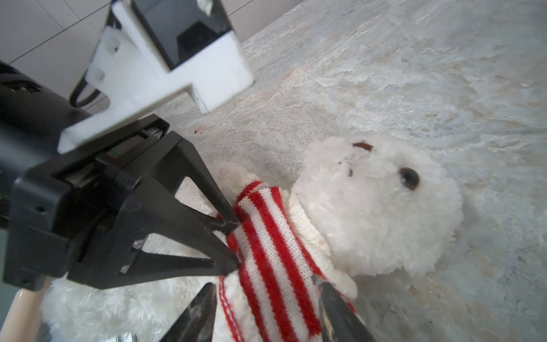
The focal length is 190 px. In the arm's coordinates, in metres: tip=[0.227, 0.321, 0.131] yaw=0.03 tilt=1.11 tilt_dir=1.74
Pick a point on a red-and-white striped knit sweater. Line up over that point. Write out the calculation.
Red-and-white striped knit sweater: at (268, 296)
Spot straight below the gripper: (276, 302)
Gap right in the image ≈ -0.005 m
Gap up in the image ≈ 0.003 m
Image right, in the arm's axes = (cos(yaw), sin(yaw)) = (cos(0.03), sin(0.03)) = (1.000, 0.030)
Image up, in the arm's axes = (-sin(yaw), cos(yaw)) = (-0.030, 1.000)
Move = gap right × image right + gap up × image up = -0.005 × (1.000, 0.030) + 0.003 × (-0.030, 1.000) = (-0.005, 0.003) m
Goal = tip + move = (0.227, 0.321) + (-0.005, 0.003) = (0.222, 0.324) m
Length of the move = √((-0.005)² + 0.003²) = 0.006 m
Lined up before moving (within 0.02 m)? 0.006 < 0.02, so yes
